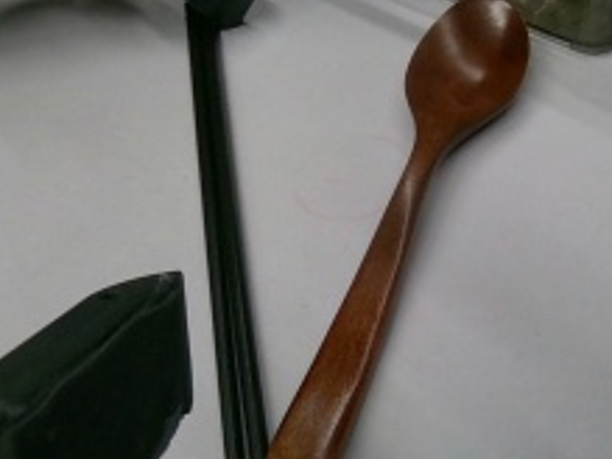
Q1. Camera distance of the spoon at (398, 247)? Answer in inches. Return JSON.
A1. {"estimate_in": 6.6}

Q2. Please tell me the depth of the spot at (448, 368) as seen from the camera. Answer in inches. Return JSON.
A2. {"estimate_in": 5.8}

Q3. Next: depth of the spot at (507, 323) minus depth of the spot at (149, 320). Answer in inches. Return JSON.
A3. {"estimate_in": 2.6}

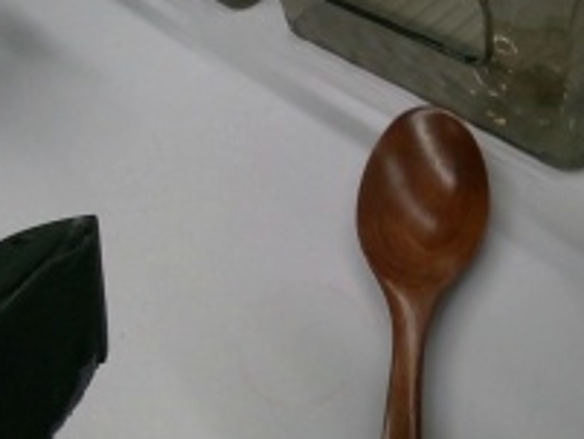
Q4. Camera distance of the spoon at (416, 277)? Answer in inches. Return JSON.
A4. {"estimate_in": 7.1}

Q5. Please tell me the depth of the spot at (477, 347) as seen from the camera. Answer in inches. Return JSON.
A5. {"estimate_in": 6.8}

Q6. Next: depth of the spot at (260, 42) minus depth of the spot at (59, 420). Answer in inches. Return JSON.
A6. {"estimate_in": 7.9}

